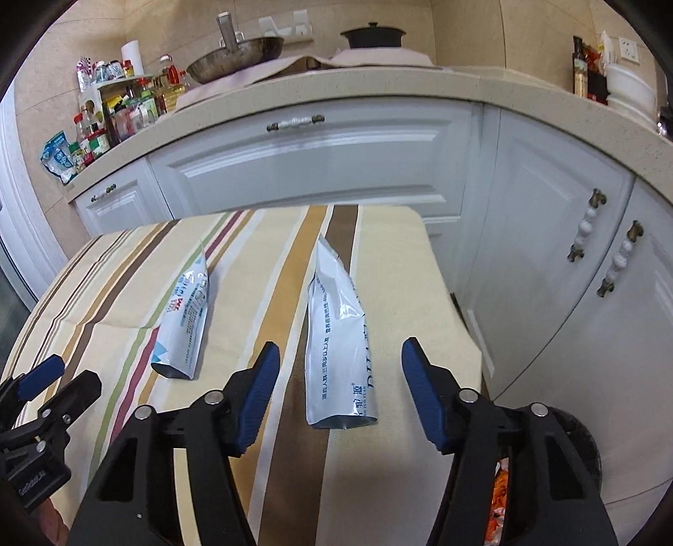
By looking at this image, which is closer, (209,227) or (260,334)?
(260,334)

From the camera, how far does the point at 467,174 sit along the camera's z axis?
53.4 centimetres

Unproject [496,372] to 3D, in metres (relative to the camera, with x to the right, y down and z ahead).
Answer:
(0.404, 0.232, 0.552)

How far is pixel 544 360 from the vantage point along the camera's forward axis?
1.156ft

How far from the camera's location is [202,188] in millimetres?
527

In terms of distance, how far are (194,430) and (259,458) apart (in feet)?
0.252

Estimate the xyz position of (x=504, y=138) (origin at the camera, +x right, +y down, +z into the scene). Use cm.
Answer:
(33.0, -29.1, 38.0)

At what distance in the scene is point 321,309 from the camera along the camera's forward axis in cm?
16.2

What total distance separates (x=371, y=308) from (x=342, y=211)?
15.0cm

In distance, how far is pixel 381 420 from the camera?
4.90 inches

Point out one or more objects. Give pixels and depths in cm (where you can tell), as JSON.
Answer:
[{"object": "dark bin", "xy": [584, 453]}, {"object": "silvery wrapper", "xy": [336, 336], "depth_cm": 14.3}]

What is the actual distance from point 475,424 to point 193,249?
318 millimetres

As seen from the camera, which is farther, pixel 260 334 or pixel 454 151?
pixel 454 151

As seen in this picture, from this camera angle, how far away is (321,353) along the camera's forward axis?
14.1 centimetres

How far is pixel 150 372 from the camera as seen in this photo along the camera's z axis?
0.511 ft

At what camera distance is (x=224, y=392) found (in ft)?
0.258

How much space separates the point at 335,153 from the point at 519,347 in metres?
0.574

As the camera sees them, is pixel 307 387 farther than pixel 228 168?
No
